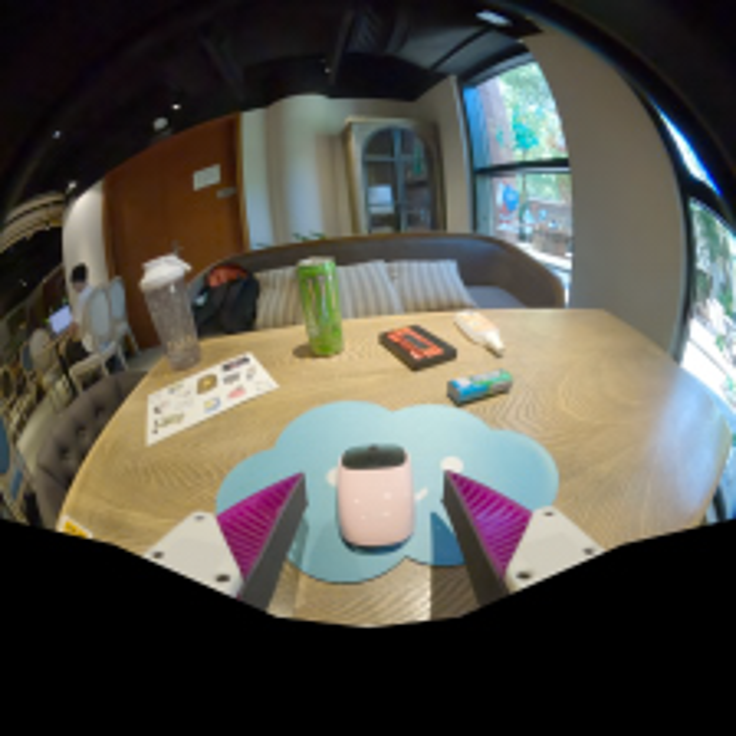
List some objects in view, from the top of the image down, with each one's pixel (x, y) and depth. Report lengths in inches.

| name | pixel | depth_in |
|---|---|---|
| gray sofa | [497, 274] | 53.9 |
| green can | [317, 284] | 15.8 |
| striped pillow | [422, 284] | 48.4 |
| clear plastic shaker bottle | [162, 284] | 14.8 |
| striped pillow | [366, 290] | 47.3 |
| black backpack | [225, 303] | 46.3 |
| striped pillow | [277, 303] | 48.9 |
| white squeeze bottle | [471, 323] | 19.8 |
| black red cassette box | [415, 346] | 17.2 |
| white sticker sheet | [182, 405] | 14.3 |
| blue cloud-shaped mat | [438, 438] | 11.2 |
| pink computer mouse | [376, 504] | 7.3 |

